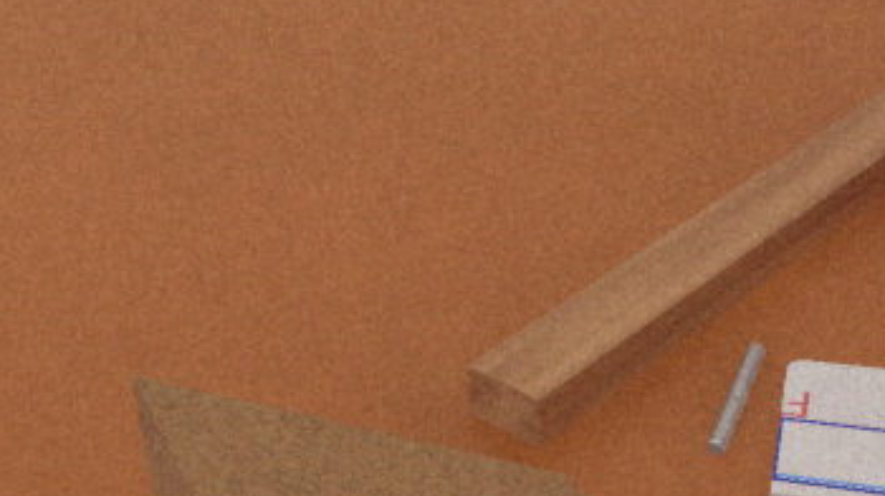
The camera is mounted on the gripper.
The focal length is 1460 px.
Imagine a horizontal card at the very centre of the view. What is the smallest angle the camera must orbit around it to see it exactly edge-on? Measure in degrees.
about 30 degrees
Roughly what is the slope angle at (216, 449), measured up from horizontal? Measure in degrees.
about 33 degrees
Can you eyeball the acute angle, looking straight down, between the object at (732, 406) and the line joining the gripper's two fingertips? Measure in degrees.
about 65 degrees
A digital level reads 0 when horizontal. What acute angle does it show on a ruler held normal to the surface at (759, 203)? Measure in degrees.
about 90 degrees
